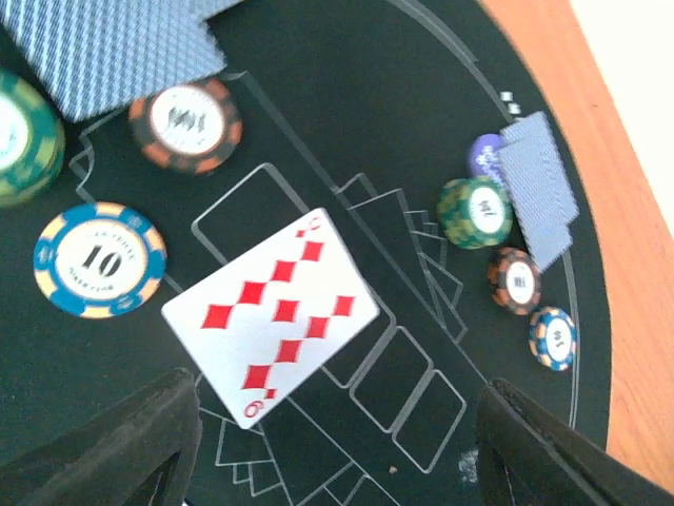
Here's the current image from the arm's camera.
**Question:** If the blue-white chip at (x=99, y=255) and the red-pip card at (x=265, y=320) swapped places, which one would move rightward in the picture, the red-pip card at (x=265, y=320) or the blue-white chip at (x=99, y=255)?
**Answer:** the blue-white chip

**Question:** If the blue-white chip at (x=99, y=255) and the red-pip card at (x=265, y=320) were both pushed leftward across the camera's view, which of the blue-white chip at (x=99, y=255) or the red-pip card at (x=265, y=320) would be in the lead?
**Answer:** the blue-white chip

